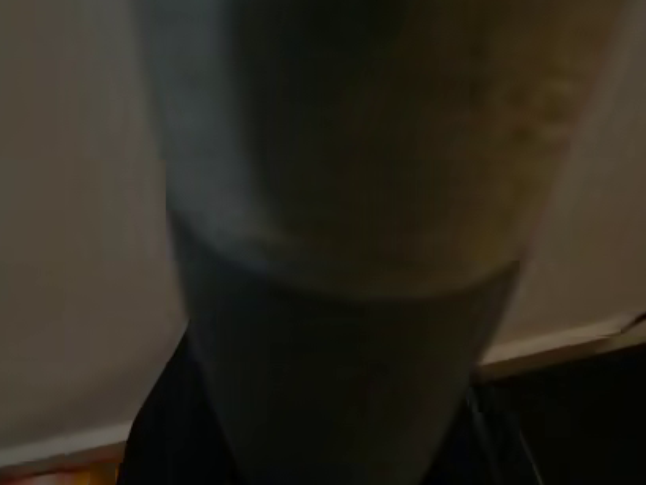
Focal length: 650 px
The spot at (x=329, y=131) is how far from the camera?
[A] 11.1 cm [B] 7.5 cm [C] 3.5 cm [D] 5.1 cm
[D] 5.1 cm
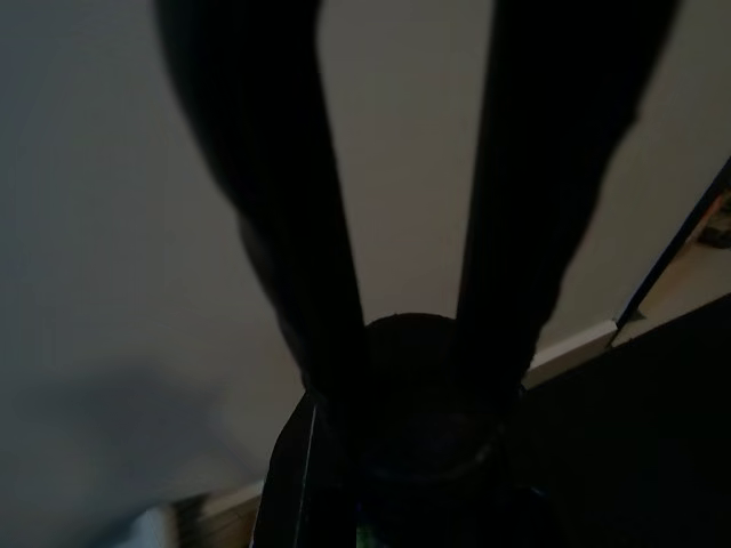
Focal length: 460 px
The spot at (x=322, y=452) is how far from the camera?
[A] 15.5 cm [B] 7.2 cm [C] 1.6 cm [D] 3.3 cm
[B] 7.2 cm
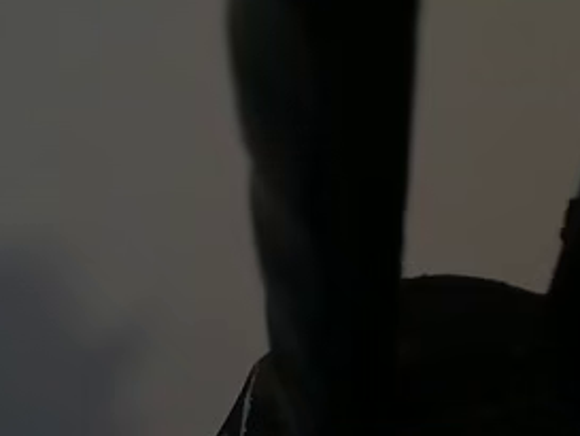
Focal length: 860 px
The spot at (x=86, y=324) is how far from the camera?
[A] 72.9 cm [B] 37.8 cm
[B] 37.8 cm
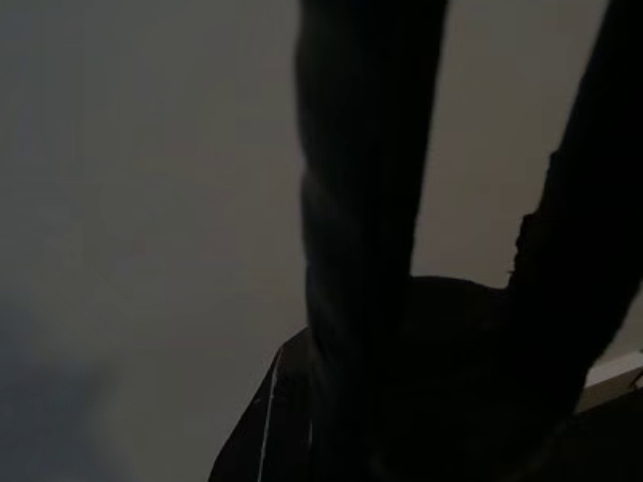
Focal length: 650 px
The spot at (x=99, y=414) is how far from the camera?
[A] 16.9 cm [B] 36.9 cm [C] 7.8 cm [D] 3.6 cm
[B] 36.9 cm
